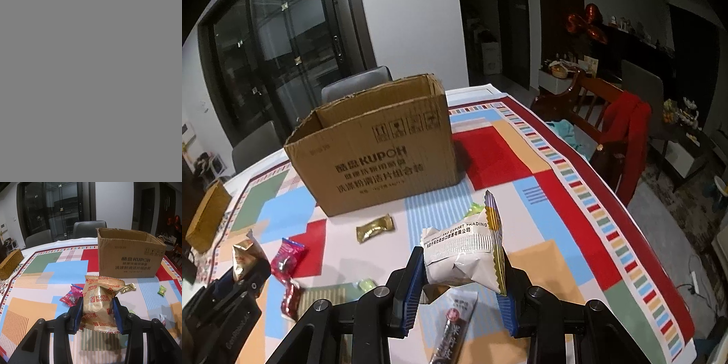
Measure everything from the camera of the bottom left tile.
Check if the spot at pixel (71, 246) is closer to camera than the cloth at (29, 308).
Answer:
No.
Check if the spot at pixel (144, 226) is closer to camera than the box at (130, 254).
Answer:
No.
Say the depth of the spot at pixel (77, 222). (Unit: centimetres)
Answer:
86.1 centimetres.
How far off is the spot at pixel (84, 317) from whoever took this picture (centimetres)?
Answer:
9.6 centimetres.
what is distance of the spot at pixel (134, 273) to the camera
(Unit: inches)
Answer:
11.0 inches.
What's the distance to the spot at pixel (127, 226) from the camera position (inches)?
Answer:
47.4 inches.
